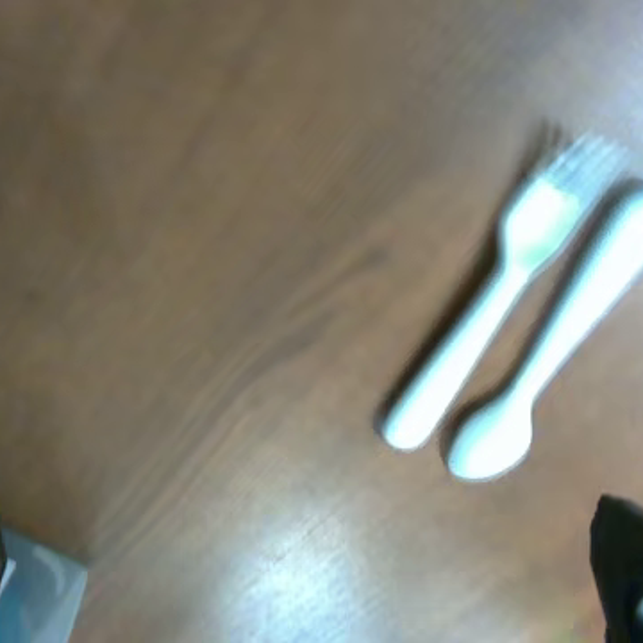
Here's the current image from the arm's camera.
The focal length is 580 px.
Query: Is the end effector offset to the left relative to the white spoon at (495, 434)? Write 1 for yes and 0 for no.
Result: 1
Query: Up or down in the image: which way must the white spoon at (495, 434) move to reach the white fork at (551, 206)?
Result: up
Query: Which sideways direction should the gripper take to stay clear of the white fork at (551, 206)?
Result: left
